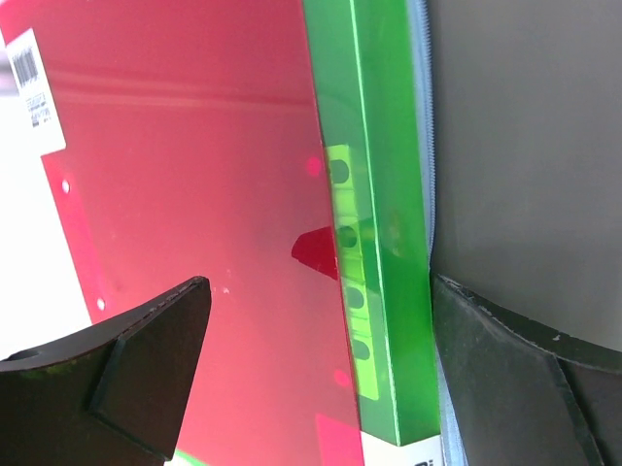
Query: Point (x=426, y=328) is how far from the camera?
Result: 0.13 metres.
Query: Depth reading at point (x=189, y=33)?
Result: 0.16 metres.
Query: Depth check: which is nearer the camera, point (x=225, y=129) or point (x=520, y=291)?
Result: Point (x=520, y=291).
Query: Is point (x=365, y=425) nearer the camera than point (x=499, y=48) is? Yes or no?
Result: No.
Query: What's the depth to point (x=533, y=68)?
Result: 0.10 metres.
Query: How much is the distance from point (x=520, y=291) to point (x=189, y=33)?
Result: 0.16 metres.
